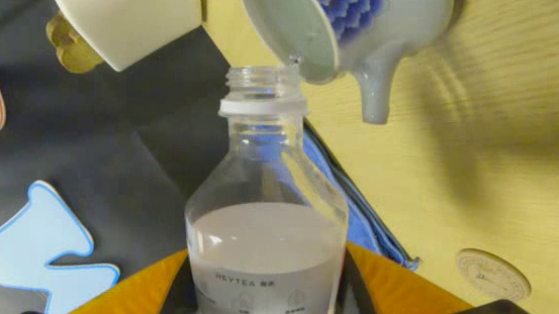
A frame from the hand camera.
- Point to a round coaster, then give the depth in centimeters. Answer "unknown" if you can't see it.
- 491,275, 25.4 centimetres
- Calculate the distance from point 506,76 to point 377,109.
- Approximately 7.4 centimetres.
